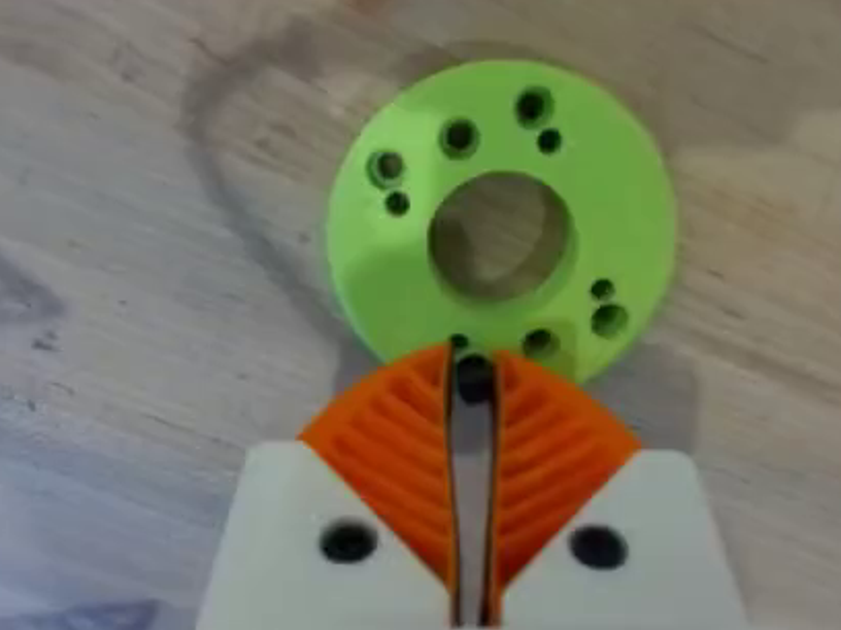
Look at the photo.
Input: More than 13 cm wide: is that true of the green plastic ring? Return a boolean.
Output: false
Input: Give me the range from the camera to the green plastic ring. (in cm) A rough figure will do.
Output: 17 cm
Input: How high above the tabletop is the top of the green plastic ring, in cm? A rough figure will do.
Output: 4 cm
